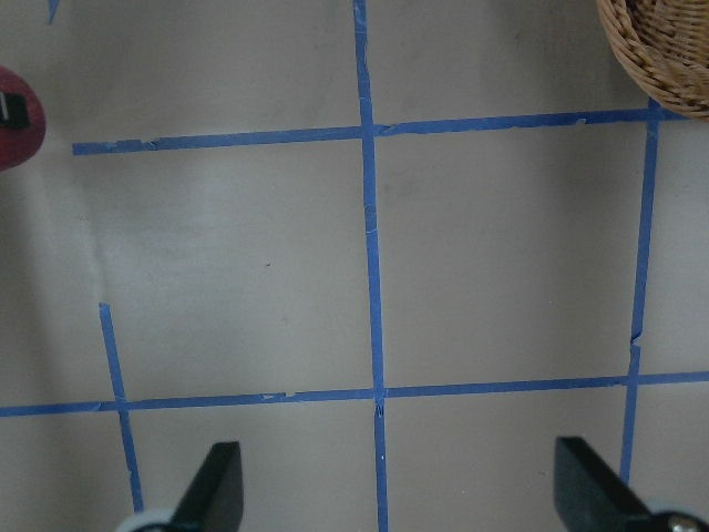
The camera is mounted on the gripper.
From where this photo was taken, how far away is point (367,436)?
49.5 centimetres.
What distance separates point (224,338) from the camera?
47.2 centimetres.
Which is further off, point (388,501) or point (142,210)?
Point (388,501).
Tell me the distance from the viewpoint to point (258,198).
44.1 centimetres.
